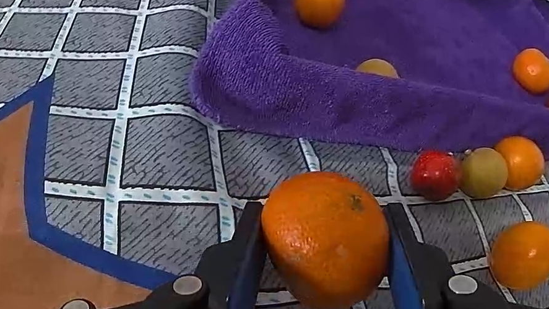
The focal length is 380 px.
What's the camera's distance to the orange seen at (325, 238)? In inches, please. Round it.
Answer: approx. 4 in
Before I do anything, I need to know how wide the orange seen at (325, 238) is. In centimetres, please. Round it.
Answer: approx. 3 cm
